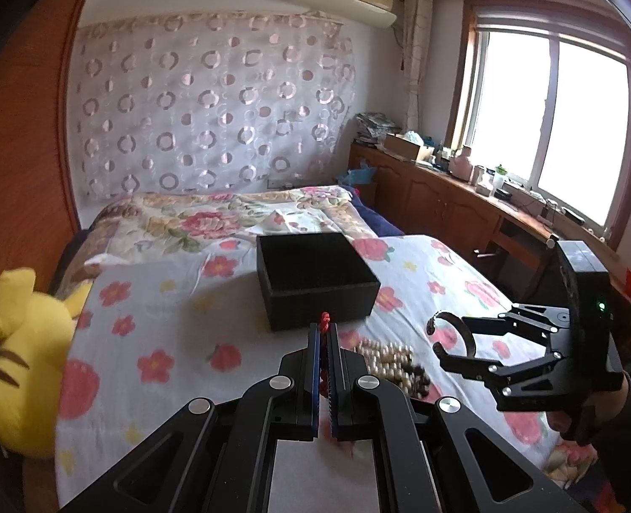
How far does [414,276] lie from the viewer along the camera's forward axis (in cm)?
41.2

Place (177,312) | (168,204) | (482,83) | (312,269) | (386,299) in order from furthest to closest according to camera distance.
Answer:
(482,83), (168,204), (312,269), (386,299), (177,312)

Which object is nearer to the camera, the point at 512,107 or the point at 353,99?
the point at 512,107

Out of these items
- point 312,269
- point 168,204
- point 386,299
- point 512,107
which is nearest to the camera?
point 386,299

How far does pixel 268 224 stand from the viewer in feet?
3.52

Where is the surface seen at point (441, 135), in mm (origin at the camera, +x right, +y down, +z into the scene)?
(1021, -1010, 1788)

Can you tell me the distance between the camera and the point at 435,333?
30.5 cm

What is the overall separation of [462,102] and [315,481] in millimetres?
2290

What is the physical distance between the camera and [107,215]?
954 millimetres

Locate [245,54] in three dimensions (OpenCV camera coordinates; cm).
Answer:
(-53.3, -151.5, 146.0)

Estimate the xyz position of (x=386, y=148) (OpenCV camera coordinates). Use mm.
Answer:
(555, -865, 1885)

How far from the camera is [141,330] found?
249mm

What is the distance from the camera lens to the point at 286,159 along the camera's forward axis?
6.839ft

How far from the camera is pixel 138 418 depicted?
16.2 centimetres

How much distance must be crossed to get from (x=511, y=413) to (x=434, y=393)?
4.44 inches

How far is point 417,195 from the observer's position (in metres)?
1.67

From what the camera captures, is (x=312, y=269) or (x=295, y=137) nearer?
(x=312, y=269)

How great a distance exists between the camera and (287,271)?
376 millimetres

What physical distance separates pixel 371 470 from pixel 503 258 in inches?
58.59

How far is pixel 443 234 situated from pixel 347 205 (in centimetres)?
67.8

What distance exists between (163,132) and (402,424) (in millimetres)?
2120

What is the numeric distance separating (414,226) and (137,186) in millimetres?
2135

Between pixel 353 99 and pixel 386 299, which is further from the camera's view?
pixel 353 99
